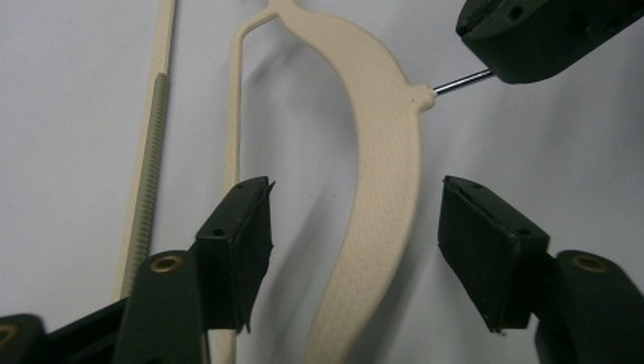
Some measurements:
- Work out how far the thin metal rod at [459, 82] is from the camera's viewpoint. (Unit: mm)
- 135 millimeters
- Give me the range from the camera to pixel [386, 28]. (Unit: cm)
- 16.9 centimeters
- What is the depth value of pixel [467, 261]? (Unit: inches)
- 3.2 inches
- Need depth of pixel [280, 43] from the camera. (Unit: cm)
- 17.3 centimeters
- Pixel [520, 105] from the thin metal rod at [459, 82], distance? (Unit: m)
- 0.029 meters
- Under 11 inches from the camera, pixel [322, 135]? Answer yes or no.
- yes
